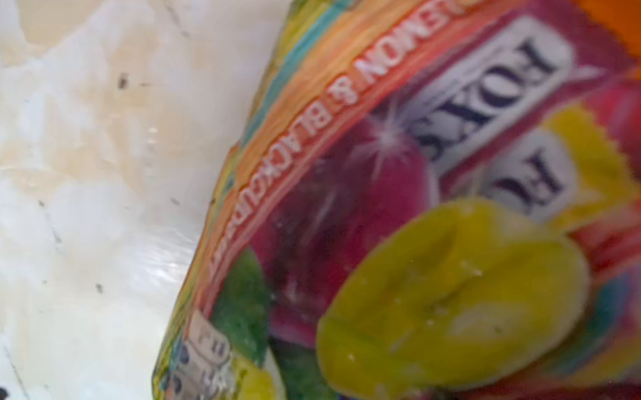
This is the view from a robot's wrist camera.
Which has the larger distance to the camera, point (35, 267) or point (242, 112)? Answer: Point (35, 267) lies farther out.
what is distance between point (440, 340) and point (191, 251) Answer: Roughly 7.1 cm.
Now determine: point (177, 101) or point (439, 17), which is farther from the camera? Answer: Point (177, 101) is more distant.
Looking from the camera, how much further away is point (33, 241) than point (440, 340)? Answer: Point (33, 241) is farther by 5.5 cm.
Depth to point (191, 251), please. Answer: About 12.9 cm from the camera.
